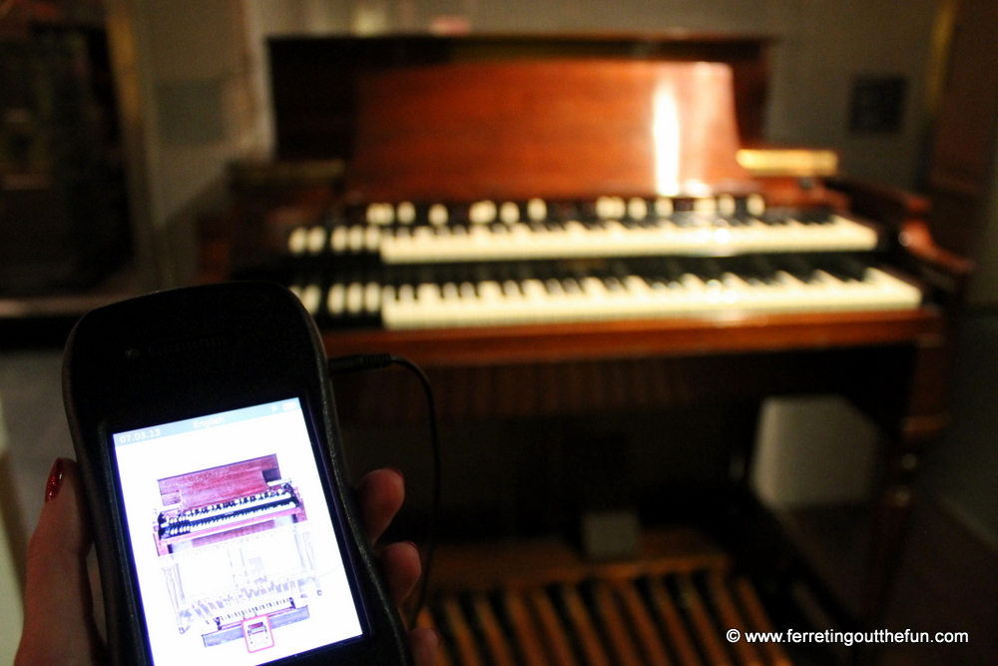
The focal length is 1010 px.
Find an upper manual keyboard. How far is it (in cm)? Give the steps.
Position in the image: (579, 232)
Edges: (287, 240), (870, 228)
Size in the image = √((870 − 287)² + (240 − 228)²) = 583 px
Real size ≈ 98.4 cm
Depth = focal length × real size / size in the image = 1010 × 98.4 / 583 = 170.5 cm
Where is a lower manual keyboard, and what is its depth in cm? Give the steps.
Position in the image: (607, 297)
Edges: (302, 302), (916, 287)
Size in the image = √((916 − 302)² + (302 − 287)²) = 614 px
Real size ≈ 95.6 cm
Depth = focal length × real size / size in the image = 1010 × 95.6 / 614 = 157.3 cm
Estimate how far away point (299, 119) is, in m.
1.96
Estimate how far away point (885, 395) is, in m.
1.64
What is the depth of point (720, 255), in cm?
165.5
